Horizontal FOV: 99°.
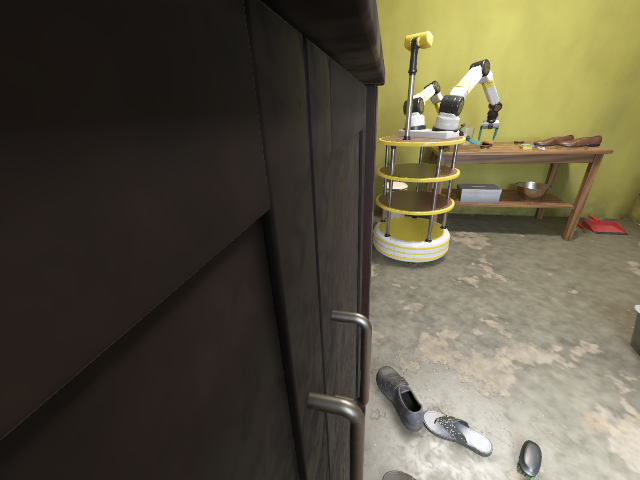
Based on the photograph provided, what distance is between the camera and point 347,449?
0.583 meters

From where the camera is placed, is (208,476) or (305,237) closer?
(208,476)

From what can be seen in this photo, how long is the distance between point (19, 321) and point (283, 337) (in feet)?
0.356

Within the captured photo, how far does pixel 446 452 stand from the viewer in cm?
96.9

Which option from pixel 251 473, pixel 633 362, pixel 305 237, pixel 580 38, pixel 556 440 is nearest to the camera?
pixel 251 473

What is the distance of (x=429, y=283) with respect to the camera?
1885 mm

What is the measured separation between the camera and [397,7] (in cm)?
240.4

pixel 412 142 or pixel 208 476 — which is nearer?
pixel 208 476

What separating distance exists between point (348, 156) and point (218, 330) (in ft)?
0.992

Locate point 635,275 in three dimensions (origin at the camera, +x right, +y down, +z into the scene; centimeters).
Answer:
(213.7, 24.0, 185.8)

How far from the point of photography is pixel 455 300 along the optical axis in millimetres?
1710

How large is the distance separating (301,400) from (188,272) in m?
0.135

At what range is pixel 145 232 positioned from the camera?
0.049 meters

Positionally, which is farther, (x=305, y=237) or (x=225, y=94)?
(x=305, y=237)

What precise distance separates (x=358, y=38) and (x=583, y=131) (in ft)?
11.243

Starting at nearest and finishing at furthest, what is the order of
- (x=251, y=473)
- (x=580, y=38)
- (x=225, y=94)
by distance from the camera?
(x=225, y=94)
(x=251, y=473)
(x=580, y=38)

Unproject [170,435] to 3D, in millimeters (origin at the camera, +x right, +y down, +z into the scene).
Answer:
(-36, 47, 66)

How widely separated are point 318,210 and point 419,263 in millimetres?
2107

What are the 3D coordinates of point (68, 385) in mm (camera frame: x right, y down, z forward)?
(-40, 23, 43)

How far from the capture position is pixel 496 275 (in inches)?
76.14

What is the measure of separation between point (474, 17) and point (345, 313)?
10.237 ft

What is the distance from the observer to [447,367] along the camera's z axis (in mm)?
1280

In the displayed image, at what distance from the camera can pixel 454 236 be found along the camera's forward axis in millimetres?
2528
